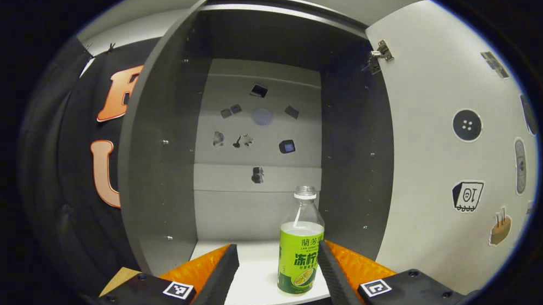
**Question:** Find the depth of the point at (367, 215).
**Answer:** about 27.9 cm

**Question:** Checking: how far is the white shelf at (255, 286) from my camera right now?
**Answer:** about 21.4 cm

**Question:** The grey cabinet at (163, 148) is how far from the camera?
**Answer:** about 22.3 cm

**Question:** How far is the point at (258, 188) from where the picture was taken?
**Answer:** about 43.5 cm

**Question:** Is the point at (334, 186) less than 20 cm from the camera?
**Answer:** no

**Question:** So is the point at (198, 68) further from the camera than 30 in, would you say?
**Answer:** no

